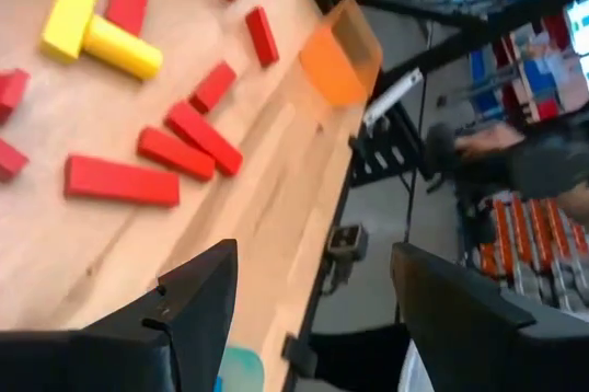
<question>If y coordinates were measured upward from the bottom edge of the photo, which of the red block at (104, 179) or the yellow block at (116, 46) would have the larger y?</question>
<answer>the yellow block</answer>
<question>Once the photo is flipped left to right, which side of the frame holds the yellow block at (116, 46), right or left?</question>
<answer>right</answer>
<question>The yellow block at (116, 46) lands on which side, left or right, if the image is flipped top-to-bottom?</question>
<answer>left</answer>
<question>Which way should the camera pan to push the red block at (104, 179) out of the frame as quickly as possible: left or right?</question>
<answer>right</answer>
